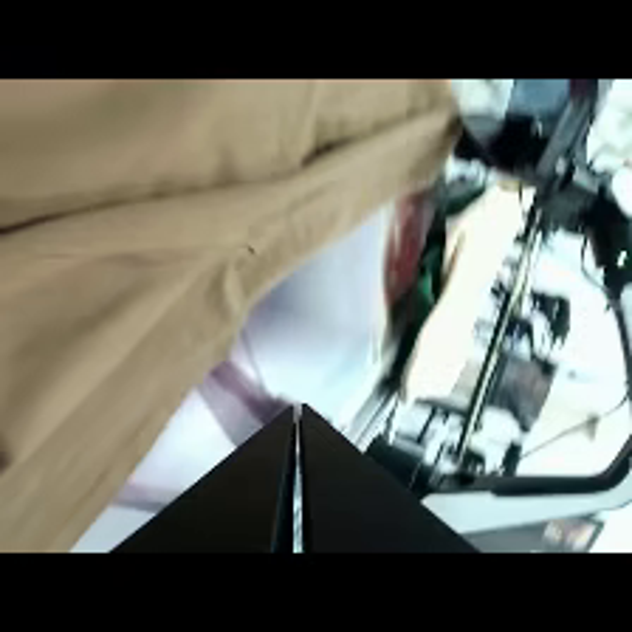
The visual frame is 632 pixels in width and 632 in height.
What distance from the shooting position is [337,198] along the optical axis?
1.710 feet

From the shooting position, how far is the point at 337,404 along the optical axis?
76.4 centimetres

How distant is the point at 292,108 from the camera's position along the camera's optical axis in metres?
0.403

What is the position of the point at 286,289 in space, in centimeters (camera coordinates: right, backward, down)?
(-0.6, -49.8, -2.8)

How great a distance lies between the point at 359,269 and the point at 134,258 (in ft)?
1.202

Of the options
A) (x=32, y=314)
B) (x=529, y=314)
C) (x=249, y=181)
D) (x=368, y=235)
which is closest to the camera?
(x=32, y=314)

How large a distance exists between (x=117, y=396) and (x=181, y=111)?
14.2 cm

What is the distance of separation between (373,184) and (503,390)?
9.568ft

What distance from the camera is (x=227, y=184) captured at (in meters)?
0.365

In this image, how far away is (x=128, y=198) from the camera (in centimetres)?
30.1

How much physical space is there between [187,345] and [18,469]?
4.94 inches

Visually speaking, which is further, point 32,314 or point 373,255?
point 373,255

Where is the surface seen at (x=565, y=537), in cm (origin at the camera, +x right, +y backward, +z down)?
(71.3, -178.0, 55.5)

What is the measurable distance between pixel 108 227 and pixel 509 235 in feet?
2.312

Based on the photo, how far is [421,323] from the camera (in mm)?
934

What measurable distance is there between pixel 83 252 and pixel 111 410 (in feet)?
0.302

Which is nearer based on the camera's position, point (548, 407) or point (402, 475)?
point (402, 475)

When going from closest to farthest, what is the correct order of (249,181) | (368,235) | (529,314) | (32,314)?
(32,314) → (249,181) → (368,235) → (529,314)

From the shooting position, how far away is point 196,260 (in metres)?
0.364

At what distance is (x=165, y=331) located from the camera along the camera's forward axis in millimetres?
360

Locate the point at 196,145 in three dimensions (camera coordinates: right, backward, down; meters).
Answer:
(-0.048, -0.329, -0.088)

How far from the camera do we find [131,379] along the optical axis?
34.6 cm

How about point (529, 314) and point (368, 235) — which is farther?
point (529, 314)
